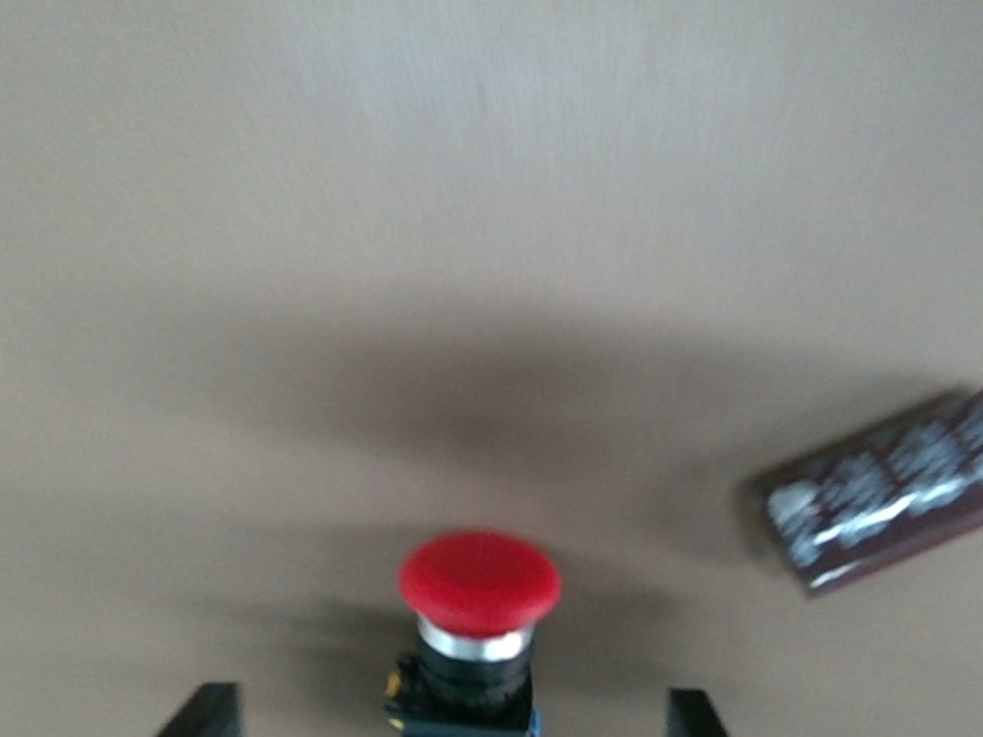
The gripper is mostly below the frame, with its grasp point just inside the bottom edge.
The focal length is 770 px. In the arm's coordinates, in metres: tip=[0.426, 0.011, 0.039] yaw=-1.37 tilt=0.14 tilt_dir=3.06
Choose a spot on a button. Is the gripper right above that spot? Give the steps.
Button: pixel (471, 690)
Spot straight below the gripper: (467, 665)
Offset right in the image ≈ 0.001 m
Offset up in the image ≈ -0.007 m
Image right, in the arm's axes = (cos(yaw), sin(yaw)) = (cos(-1.37), sin(-1.37)) = (0.199, -0.980)
Image up, in the arm's axes = (-sin(yaw), cos(yaw)) = (0.980, 0.199)
Move = offset right * image right + offset up * image up = 0.001 * (0.199, -0.980) + (-0.007) * (0.980, 0.199) = (-0.007, -0.002) m
Goal = tip + move = (0.426, 0.011) + (-0.007, -0.002) = (0.419, 0.009) m
Distance to move = sqrt((-0.007)^2 + (-0.002)^2) = 0.007 m
Lined up (within 0.02 m)? 0.007 < 0.02, so yes
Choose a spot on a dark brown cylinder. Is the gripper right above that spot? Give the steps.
Dark brown cylinder: pixel (914, 485)
Spot straight below the gripper: (467, 665)
Offset right in the image ≈ 0.099 m
Offset up in the image ≈ 0.044 m
Image right, in the arm's axes = (cos(yaw), sin(yaw)) = (cos(-1.37), sin(-1.37)) = (0.199, -0.980)
Image up, in the arm's axes = (-sin(yaw), cos(yaw)) = (0.980, 0.199)
Move = offset right * image right + offset up * image up = 0.099 * (0.199, -0.980) + 0.044 * (0.980, 0.199) = (0.063, -0.088) m
Goal = tip + move = (0.426, 0.011) + (0.063, -0.088) = (0.489, -0.077) m
Distance to move = sqrt(0.063^2 + (-0.088)^2) = 0.108 m
Lined up (within 0.02 m)? 0.108 >= 0.02, so no
